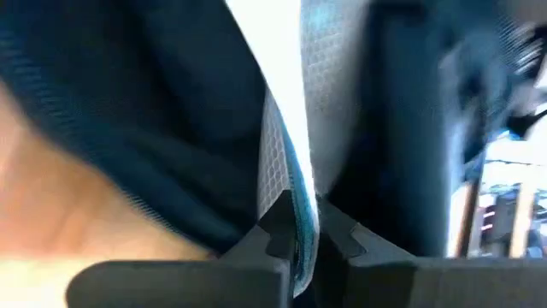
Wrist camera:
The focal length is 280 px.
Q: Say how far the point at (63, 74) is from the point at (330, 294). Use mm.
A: 103 mm
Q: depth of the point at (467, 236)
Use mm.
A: 484 mm
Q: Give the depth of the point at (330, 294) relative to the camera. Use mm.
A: 70 mm
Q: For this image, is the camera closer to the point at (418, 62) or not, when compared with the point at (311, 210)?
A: no
